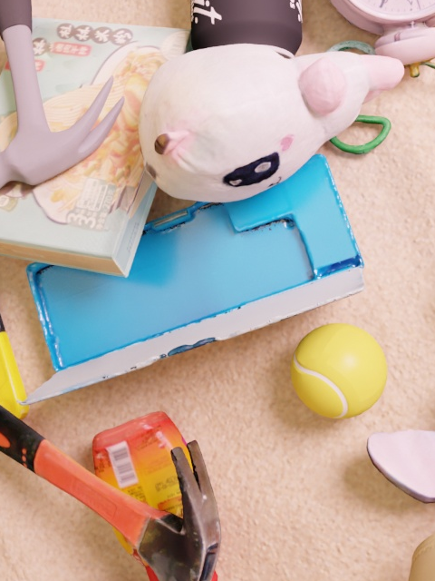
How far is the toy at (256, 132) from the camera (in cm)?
55.3
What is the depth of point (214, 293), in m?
0.525
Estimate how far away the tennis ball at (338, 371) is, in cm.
57.1
